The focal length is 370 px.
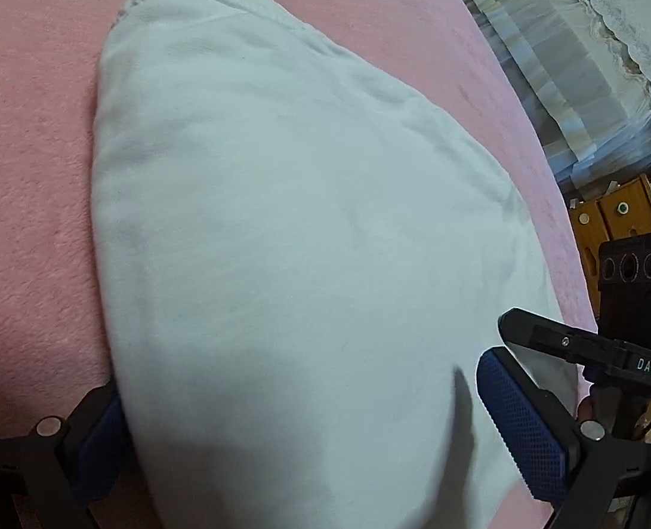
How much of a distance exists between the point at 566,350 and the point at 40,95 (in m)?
0.263

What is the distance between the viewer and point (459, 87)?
12.39 inches

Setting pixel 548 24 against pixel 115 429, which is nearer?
pixel 115 429

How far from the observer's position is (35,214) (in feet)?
0.262

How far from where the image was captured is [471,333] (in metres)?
0.162

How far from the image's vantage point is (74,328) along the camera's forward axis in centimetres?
8.0

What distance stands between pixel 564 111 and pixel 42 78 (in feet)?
3.566

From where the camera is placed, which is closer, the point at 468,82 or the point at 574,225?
the point at 468,82

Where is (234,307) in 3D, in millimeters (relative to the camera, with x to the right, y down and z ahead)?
(-21, 10, 84)

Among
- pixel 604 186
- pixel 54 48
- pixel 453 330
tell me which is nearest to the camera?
pixel 54 48

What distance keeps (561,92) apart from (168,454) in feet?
3.688

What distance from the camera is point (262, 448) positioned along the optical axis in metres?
0.080

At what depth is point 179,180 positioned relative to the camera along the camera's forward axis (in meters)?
0.084

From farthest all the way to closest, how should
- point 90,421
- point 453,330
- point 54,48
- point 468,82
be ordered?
point 468,82, point 453,330, point 54,48, point 90,421

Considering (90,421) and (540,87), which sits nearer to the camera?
(90,421)

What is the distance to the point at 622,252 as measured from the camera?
206mm

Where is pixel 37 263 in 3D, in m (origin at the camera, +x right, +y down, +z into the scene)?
(-0.078, 0.001, 0.078)

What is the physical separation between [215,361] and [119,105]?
0.242ft

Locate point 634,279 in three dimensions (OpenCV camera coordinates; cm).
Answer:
(21.8, 1.4, 19.0)

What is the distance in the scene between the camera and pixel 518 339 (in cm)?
18.1

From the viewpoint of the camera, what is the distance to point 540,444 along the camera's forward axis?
0.072 m

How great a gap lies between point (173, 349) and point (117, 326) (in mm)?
17

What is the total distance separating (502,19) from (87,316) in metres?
1.251
